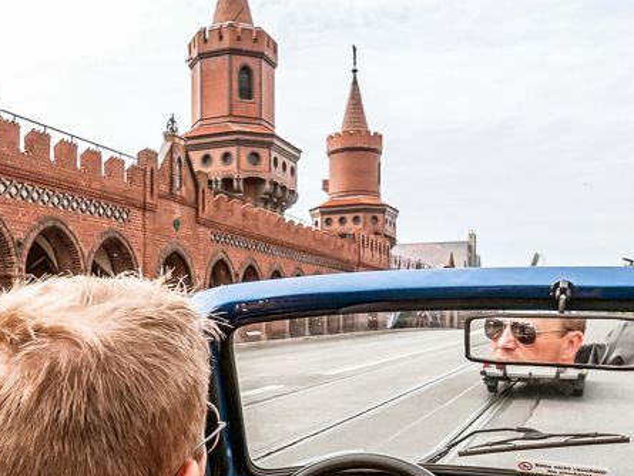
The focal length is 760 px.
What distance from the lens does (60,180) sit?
22.3 meters

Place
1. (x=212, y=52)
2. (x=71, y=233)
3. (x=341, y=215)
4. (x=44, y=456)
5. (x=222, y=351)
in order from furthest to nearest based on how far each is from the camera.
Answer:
(x=341, y=215)
(x=212, y=52)
(x=71, y=233)
(x=222, y=351)
(x=44, y=456)

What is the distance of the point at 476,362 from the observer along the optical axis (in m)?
2.16

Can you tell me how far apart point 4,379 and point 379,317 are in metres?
1.47

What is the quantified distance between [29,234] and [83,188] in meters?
2.94

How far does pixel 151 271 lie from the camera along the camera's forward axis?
2651cm

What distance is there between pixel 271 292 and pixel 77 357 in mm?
1269

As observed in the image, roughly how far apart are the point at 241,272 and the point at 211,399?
31.7 metres

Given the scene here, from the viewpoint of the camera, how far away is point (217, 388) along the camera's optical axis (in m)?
2.42

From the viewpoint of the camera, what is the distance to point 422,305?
2135mm

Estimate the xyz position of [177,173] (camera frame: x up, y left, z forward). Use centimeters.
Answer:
(246, 535, 2856)

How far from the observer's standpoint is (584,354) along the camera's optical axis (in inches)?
76.9

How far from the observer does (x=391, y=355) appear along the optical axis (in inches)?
105

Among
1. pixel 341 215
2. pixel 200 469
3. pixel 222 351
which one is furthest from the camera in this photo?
pixel 341 215

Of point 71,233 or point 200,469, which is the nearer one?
point 200,469

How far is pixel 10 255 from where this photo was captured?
66.4 ft

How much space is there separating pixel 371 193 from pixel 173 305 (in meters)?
62.0

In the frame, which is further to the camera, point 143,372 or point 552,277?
point 552,277

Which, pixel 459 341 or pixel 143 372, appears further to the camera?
pixel 459 341

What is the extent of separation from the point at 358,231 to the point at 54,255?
38.3 m

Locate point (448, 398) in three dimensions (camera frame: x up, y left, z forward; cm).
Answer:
(-49, -40, 238)

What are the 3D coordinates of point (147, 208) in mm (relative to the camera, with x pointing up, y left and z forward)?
(1042, 6096, 26772)

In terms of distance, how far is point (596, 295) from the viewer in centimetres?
190
